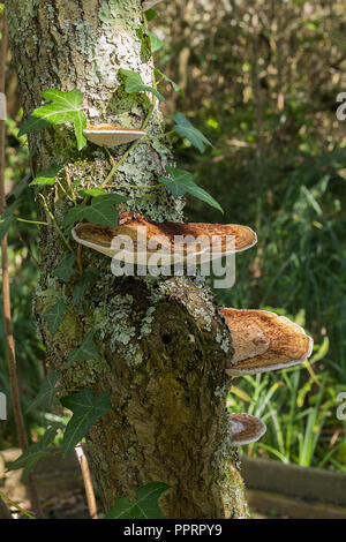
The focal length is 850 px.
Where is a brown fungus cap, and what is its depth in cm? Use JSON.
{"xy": [165, 236], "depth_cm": 65.8}
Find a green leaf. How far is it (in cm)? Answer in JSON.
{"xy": [59, 113], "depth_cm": 66.7}
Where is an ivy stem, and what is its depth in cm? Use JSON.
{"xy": [134, 186], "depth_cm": 67.3}
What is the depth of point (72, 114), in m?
0.67
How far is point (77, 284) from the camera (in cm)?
69.6
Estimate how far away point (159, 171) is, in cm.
72.4
